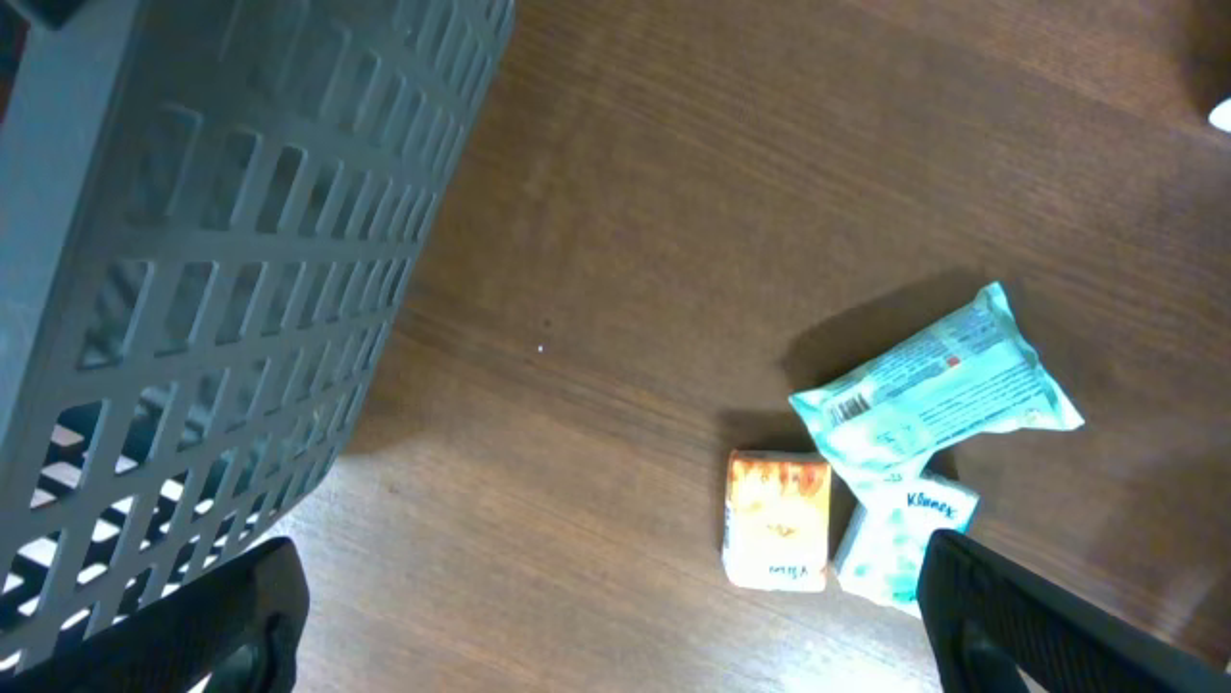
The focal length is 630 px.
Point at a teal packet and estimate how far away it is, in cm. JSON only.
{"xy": [958, 384], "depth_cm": 32.0}
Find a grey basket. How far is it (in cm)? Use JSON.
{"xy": [233, 131], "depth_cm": 15.9}
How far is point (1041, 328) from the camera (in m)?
0.35
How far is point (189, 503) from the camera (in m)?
0.22
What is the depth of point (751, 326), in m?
0.36
